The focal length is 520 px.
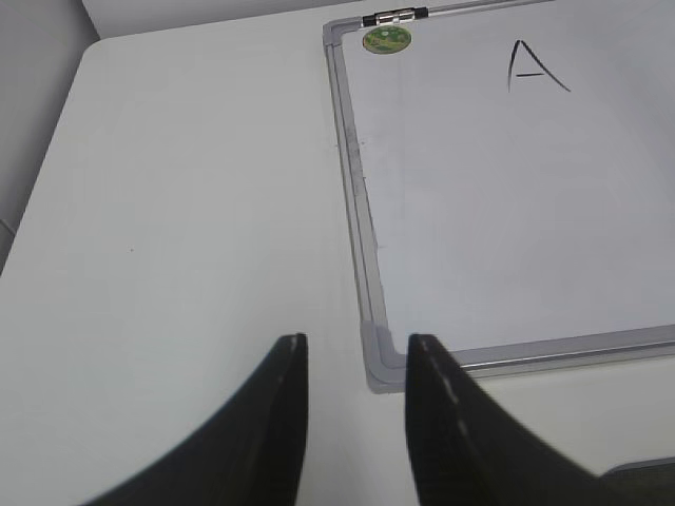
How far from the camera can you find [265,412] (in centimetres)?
8.5

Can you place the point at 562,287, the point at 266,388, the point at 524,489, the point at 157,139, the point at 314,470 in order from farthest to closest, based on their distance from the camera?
the point at 157,139 → the point at 562,287 → the point at 314,470 → the point at 266,388 → the point at 524,489

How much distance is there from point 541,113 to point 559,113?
1.6 centimetres

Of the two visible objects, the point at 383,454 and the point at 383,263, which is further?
the point at 383,263

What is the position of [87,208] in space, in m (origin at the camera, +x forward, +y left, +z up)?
(0.477, 0.229, 0.025)

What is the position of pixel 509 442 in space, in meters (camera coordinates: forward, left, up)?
(0.076, -0.025, -0.030)

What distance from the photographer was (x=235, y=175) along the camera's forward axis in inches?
19.02

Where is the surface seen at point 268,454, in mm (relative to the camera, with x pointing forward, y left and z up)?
(76, 10, -32)

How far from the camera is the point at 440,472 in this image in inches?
3.40

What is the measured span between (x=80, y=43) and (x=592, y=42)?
0.608 metres

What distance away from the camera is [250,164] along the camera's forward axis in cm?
49.0

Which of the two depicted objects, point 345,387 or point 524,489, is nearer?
point 524,489

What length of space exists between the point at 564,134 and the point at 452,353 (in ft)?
0.787

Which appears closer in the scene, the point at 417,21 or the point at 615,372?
the point at 615,372

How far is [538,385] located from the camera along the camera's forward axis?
337 millimetres

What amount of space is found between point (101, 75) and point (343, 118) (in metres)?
0.303

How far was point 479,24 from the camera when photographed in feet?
1.907

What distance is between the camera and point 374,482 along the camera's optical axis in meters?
0.312

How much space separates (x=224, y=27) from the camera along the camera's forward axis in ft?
2.108

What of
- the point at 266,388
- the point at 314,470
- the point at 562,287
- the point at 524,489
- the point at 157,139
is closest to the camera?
the point at 524,489

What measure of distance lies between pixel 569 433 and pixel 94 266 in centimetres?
37.4

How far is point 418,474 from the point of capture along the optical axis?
0.347ft

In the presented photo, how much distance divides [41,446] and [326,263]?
23.1 cm
